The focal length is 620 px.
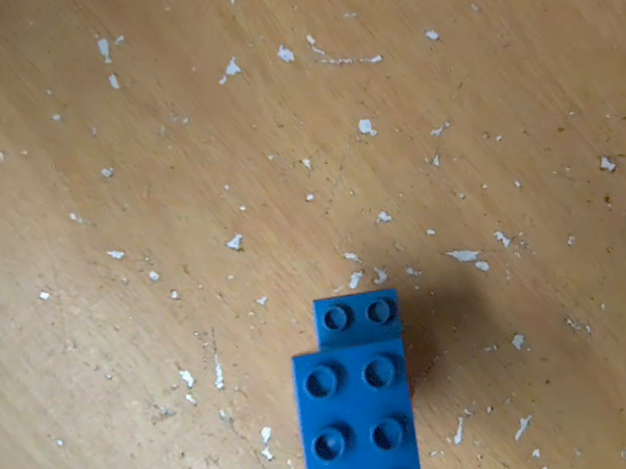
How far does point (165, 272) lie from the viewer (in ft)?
0.979

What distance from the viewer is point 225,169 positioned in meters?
0.300

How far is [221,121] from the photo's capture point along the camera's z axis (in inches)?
11.94

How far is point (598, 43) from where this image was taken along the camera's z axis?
283 millimetres

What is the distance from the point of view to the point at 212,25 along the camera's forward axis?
30.9cm

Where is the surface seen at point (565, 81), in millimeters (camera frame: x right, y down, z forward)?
(122, -69, 283)

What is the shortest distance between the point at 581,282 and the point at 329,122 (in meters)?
0.138

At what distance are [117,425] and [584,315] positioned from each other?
0.218 m

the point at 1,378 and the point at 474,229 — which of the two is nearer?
the point at 474,229

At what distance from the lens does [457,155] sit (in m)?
0.286

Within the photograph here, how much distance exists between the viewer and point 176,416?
29.0cm

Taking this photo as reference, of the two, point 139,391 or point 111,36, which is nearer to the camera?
point 139,391

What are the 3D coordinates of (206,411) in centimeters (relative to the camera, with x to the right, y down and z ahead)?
(-4.5, 7.6, 28.9)

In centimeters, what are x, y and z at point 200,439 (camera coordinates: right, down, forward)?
(-4.8, 8.7, 28.8)

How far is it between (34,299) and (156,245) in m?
0.058

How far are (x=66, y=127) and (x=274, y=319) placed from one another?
12.5 cm

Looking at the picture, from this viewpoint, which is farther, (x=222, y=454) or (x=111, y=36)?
(x=111, y=36)

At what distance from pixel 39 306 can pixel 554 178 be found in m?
0.242

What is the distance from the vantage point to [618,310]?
0.268 metres

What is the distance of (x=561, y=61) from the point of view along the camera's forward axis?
0.285m

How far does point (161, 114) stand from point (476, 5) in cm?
15.5
